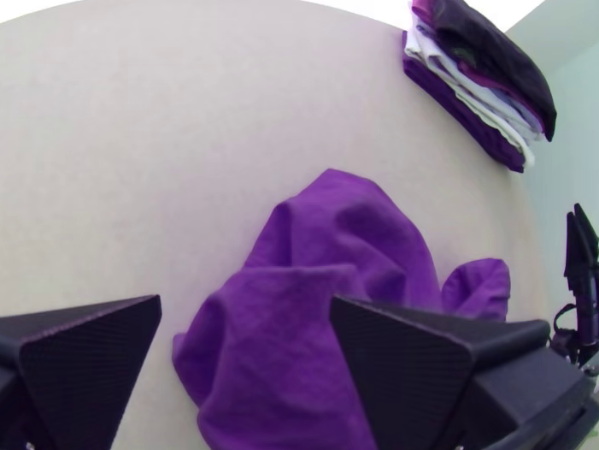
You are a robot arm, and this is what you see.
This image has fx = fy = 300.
From the camera, how far is the point at (276, 334)? A rough figure will do. Answer in a sentence.
=> The range from the camera to the point at (276, 334) is 13 centimetres.
Work out whether the point at (82, 295) or the point at (315, 19) is the more distant one. Answer in a sentence.
=> Of the point at (82, 295) and the point at (315, 19), the one with the larger depth is the point at (315, 19).
Could you check which is nearer to the camera, the point at (68, 275) or the point at (242, 331)? Answer in a sentence.
=> When the point at (68, 275) and the point at (242, 331) are compared by distance to the camera, the closer is the point at (242, 331).
Which is at a greater distance from the camera, the point at (357, 356) or the point at (208, 43)? Answer in a sentence.
=> Between the point at (357, 356) and the point at (208, 43), the one lying at greater depth is the point at (208, 43).
Next, the distance between the point at (315, 19) and the point at (208, 43). A rough figure will do. Answer in a sentence.
=> Measured point to point, the point at (315, 19) and the point at (208, 43) are 19 centimetres apart.
